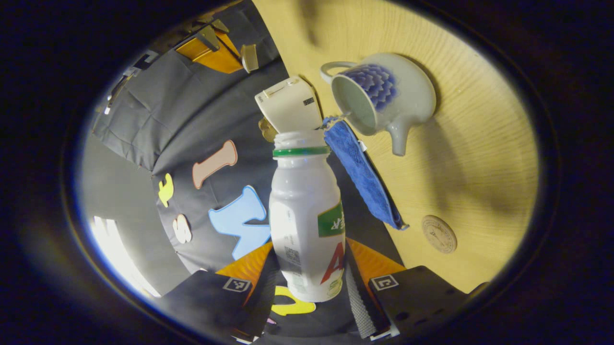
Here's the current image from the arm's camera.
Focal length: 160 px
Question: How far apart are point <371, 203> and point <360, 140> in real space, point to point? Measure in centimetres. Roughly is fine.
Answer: 21 centimetres

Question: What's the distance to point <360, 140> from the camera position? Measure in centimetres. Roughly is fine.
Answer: 34 centimetres

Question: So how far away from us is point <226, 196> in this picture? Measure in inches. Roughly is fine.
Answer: 25 inches

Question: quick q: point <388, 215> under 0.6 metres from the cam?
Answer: yes

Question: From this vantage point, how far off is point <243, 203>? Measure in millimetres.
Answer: 595 millimetres

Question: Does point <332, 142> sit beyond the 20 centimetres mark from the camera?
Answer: yes

